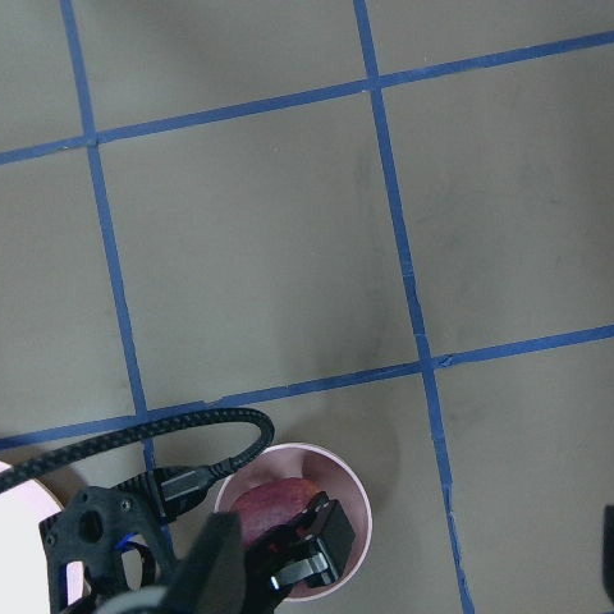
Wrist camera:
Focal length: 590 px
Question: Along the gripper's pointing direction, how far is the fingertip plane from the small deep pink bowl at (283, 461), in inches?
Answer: 12.2 in.

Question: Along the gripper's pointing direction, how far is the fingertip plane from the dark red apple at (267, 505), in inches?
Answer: 10.2 in.

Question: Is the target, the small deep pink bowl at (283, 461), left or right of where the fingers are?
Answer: Left.

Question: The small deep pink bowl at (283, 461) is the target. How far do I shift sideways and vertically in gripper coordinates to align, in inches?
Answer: Left 3.5 in / down 3.9 in.

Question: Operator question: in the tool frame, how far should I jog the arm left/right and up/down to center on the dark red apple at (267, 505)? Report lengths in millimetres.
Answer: Left 92 mm / down 113 mm.

